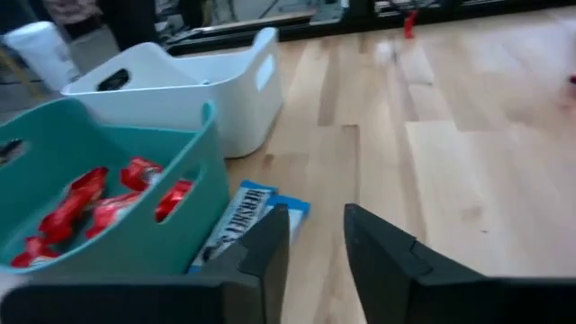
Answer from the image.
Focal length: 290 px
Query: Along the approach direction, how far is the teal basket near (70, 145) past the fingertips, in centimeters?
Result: 17.1
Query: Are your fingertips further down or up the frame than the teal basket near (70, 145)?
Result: down
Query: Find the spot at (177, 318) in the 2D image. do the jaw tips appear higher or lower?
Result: higher
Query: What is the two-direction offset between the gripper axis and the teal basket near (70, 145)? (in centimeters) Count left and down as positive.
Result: (22.3, 2.2)
